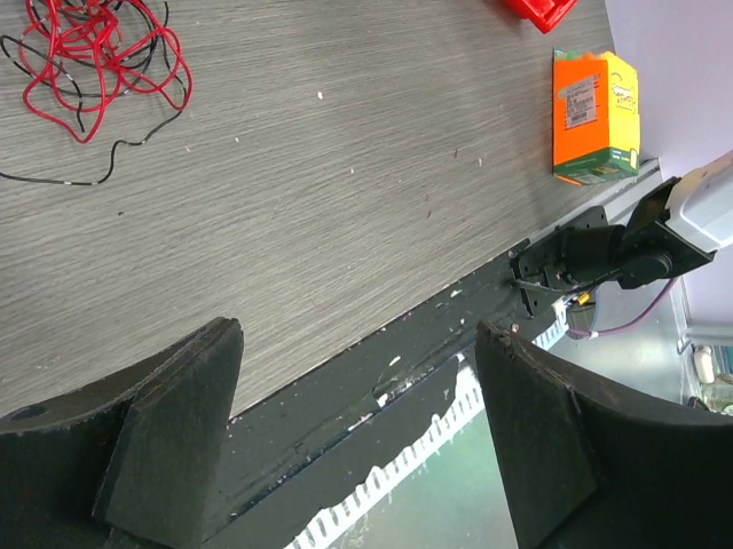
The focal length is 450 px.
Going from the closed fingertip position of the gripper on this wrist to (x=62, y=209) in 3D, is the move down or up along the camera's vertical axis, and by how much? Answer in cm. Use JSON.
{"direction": "up", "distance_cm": 5.5}

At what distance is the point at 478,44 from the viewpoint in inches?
17.92

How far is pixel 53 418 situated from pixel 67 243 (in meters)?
0.22

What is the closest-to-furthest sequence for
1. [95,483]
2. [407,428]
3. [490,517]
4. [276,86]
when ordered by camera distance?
[95,483] < [276,86] < [407,428] < [490,517]

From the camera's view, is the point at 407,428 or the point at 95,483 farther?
the point at 407,428

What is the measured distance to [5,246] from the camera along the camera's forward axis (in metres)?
0.23

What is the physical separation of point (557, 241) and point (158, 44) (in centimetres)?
42.8

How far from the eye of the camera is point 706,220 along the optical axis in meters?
0.37

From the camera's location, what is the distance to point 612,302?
0.60 metres

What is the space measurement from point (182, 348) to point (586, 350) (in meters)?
0.55

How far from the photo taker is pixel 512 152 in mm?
483

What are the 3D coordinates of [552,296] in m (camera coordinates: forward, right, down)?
(0.503, 0.207, 0.023)

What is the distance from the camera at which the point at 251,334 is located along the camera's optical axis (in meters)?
0.31

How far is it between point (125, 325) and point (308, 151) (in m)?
0.17

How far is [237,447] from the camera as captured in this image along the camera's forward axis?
300 millimetres

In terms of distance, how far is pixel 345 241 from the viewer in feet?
1.17

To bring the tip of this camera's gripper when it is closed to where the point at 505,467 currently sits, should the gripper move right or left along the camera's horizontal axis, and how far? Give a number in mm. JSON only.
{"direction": "right", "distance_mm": 41}

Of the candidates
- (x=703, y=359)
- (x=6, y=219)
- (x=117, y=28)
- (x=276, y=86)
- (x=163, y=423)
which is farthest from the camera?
(x=703, y=359)

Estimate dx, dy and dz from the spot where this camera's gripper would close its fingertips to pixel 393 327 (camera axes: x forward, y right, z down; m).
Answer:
(0.232, 0.025, 0.025)

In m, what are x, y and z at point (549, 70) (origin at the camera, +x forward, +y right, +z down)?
(0.529, 0.215, -0.245)

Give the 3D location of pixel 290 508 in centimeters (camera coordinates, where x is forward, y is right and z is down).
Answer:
(31.8, -5.5, 16.5)

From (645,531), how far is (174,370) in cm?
9.2

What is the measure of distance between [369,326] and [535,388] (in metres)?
0.27

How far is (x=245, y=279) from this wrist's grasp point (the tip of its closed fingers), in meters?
0.18

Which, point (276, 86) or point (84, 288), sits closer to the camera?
point (84, 288)

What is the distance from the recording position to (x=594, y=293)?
0.58 metres

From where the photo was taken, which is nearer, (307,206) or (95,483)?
(95,483)
